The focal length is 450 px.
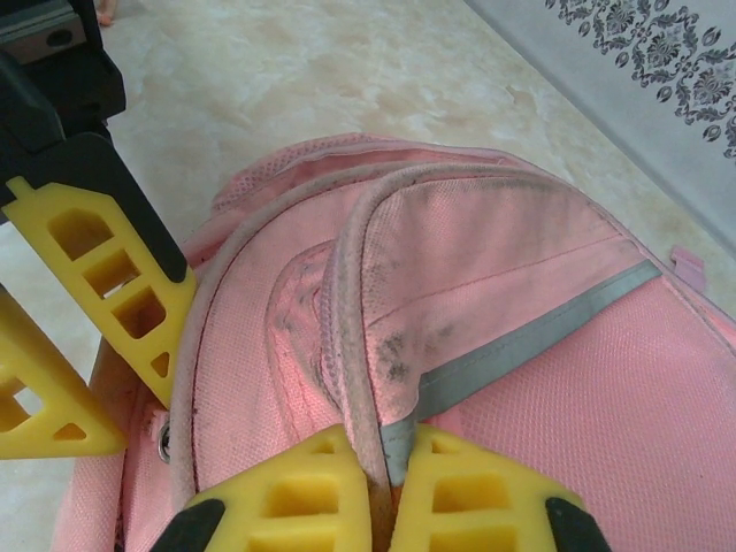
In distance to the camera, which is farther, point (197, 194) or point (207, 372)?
point (197, 194)

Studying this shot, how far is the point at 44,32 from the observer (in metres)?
0.105

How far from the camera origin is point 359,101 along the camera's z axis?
401 mm

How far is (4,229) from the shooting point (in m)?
0.262

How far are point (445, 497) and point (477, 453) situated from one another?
11 millimetres

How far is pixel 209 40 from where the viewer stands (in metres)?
0.412

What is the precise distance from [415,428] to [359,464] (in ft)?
0.049

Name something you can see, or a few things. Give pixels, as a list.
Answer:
- grey reflective strip (518, 345)

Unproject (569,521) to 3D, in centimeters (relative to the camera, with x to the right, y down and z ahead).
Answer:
(2.6, 3.1, 5.8)

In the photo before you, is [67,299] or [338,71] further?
[338,71]

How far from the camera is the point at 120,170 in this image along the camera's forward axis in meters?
0.103

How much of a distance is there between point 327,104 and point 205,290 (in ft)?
1.038

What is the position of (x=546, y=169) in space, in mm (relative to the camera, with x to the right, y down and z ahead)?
(157, -98, 397)

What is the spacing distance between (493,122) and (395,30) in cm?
16.7

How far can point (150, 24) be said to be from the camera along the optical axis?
1.344 feet

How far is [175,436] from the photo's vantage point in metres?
0.097

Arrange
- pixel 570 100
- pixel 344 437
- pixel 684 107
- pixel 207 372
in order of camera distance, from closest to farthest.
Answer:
pixel 344 437 → pixel 207 372 → pixel 684 107 → pixel 570 100

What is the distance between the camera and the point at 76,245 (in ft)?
0.345
